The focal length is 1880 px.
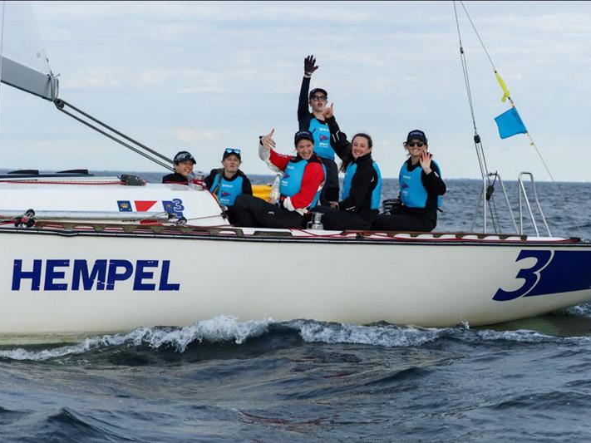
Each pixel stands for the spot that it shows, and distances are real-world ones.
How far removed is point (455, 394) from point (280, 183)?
4.21 meters

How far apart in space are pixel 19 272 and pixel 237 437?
3.53m

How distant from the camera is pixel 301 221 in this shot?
14937 millimetres

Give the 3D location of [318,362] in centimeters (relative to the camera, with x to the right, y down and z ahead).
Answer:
(16, 97, 1287)

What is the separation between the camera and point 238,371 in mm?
12486

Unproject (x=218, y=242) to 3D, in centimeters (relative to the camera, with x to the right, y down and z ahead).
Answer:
(-55, 15, 1349)

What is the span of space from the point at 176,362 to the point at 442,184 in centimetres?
361

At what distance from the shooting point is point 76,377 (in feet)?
38.5

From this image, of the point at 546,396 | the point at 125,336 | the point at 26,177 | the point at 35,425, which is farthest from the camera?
the point at 26,177

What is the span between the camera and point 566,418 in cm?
1038

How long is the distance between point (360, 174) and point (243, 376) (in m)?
3.61

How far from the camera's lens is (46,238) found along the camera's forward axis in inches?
499

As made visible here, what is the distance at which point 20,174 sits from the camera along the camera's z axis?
54.1 ft

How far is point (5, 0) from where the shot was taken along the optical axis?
12735 mm

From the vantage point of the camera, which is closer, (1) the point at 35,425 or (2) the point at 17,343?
(1) the point at 35,425

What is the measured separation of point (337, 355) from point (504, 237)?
2.78 m

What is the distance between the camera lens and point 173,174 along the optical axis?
16.3 meters

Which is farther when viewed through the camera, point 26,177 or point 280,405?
point 26,177

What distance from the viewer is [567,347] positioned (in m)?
14.2

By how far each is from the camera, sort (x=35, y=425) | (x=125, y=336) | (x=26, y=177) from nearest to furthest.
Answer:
(x=35, y=425) → (x=125, y=336) → (x=26, y=177)

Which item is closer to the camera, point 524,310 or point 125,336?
point 125,336

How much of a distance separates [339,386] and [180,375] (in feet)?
3.66

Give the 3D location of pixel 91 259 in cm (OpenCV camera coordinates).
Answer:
(-140, 26, 1290)
